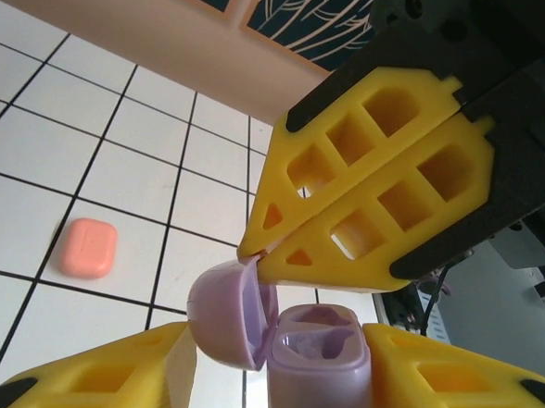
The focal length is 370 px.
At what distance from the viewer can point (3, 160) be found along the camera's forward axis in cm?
36.3

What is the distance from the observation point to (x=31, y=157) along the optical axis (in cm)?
38.0

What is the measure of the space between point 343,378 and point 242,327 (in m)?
0.021

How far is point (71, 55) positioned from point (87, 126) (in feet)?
0.464

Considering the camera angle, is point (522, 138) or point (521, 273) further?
point (521, 273)

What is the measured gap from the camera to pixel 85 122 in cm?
44.8

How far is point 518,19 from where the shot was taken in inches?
3.15

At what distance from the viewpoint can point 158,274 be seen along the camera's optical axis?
372mm

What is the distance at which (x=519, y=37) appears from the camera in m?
0.081

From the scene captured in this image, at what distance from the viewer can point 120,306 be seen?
1.094 ft

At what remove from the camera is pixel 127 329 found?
0.324 m

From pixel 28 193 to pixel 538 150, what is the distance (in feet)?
1.329

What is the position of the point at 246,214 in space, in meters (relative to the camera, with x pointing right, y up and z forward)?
(-0.035, -0.014, 0.492)

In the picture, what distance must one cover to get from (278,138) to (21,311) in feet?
0.994

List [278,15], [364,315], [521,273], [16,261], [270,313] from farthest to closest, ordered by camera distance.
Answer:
[521,273] > [278,15] > [364,315] > [16,261] > [270,313]

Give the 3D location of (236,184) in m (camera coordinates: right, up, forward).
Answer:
(-0.051, 0.028, 0.520)

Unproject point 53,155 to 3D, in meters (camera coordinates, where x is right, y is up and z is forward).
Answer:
(-0.239, 0.052, 0.396)

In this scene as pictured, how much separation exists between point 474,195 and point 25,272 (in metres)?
0.349

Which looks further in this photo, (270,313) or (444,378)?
(270,313)

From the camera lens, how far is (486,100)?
0.078 meters

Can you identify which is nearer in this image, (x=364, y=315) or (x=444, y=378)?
(x=444, y=378)

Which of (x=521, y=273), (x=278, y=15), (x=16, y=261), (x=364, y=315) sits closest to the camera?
(x=16, y=261)

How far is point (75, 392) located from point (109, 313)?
29.5cm
